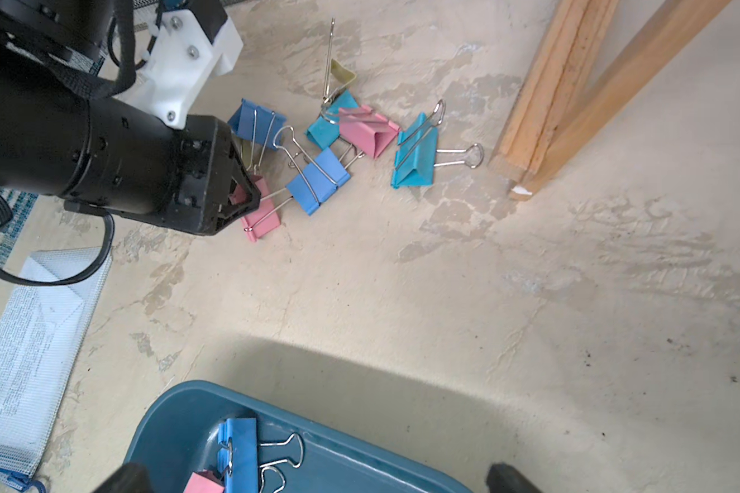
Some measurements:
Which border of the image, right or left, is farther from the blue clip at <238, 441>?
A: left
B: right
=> B: right
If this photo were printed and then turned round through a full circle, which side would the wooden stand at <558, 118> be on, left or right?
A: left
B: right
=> B: right
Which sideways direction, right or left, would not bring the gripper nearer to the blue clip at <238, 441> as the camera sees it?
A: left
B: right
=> B: right
